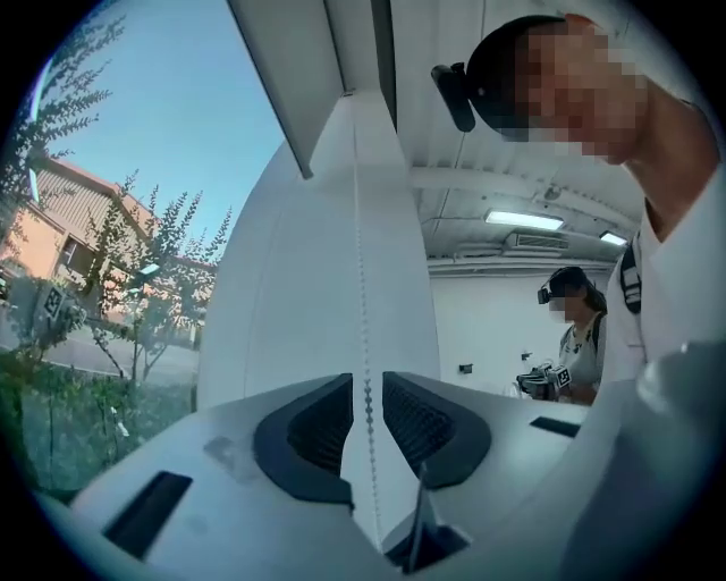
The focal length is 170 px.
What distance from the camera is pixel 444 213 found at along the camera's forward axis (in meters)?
1.81

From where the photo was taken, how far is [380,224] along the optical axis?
0.24 metres

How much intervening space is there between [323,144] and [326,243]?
32.3cm

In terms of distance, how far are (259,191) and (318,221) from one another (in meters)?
0.21

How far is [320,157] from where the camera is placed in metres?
0.33

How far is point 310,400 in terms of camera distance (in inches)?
2.76

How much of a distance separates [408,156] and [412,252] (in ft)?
4.95

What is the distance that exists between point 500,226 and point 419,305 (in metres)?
2.58

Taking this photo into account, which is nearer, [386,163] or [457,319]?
[386,163]

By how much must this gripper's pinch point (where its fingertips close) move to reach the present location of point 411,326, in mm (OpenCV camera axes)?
(46, -11, 83)

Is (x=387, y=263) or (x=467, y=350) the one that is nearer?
(x=387, y=263)

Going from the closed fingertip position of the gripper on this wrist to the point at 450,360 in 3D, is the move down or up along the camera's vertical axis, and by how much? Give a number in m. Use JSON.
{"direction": "down", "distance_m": 0.931}

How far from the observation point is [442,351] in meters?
2.22

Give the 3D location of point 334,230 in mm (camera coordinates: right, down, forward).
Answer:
(-46, -90, 249)

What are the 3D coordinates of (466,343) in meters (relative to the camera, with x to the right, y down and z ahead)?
(1.465, 0.765, 2.190)

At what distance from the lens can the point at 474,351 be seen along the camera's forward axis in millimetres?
2129

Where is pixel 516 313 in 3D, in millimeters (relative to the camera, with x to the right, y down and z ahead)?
(2402, 375, 2172)

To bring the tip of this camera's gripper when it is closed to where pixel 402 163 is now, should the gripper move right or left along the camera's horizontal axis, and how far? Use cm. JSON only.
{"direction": "right", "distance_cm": 6.6}

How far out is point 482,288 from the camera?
7.918 ft

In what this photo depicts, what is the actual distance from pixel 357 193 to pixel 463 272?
2735 millimetres

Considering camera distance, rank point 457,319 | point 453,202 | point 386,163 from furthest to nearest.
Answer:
point 457,319 → point 453,202 → point 386,163

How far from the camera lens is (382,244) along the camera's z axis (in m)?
0.23

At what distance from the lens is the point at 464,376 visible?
2.03m

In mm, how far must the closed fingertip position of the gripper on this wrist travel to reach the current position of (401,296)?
112

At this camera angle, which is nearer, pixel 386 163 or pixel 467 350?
pixel 386 163

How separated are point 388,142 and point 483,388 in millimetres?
2836

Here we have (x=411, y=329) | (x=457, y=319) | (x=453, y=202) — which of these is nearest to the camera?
(x=411, y=329)
